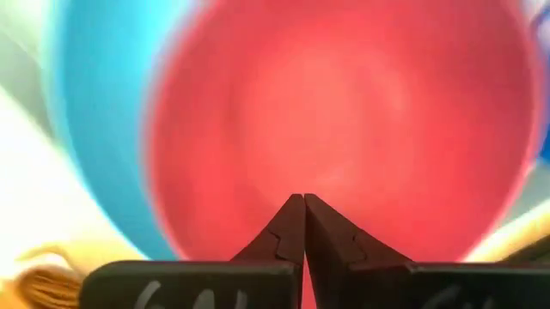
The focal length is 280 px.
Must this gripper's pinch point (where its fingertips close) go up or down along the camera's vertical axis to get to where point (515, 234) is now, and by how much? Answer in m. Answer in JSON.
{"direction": "down", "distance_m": 0.054}

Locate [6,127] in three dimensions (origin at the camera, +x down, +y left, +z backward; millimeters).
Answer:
(-16, 150, -154)

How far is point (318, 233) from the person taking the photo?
0.260ft

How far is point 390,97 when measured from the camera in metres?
0.191

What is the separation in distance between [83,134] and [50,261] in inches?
3.72

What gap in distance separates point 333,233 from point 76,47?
0.160 meters

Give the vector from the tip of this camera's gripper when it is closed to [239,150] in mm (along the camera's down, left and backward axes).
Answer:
(-22, 34, -71)

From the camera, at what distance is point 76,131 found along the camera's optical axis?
153 mm

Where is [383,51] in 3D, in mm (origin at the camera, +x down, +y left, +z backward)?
(-68, -70, -180)

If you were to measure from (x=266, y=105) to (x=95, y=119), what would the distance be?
0.325 ft

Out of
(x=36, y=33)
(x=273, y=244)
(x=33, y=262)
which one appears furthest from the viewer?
(x=33, y=262)

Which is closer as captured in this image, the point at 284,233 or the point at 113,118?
the point at 284,233

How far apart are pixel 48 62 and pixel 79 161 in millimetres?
55

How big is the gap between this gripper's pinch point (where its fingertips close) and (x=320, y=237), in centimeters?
3.3

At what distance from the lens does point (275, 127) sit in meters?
0.181

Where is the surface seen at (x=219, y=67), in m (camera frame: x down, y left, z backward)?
(-0.052, 0.033, -0.162)

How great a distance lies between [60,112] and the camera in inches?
5.93

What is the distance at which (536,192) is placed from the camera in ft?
0.783

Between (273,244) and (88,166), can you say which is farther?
(88,166)

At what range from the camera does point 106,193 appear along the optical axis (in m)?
0.164

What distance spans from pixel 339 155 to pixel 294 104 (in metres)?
0.049

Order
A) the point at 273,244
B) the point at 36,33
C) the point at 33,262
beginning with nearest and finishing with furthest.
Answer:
1. the point at 273,244
2. the point at 36,33
3. the point at 33,262

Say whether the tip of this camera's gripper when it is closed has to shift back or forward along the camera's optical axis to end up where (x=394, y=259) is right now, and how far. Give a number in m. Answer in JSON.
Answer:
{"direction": "back", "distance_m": 0.050}

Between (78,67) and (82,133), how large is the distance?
0.117 feet

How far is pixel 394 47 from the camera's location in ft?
0.587

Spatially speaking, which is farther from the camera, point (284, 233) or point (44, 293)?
point (44, 293)

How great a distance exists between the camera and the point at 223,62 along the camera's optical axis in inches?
6.38
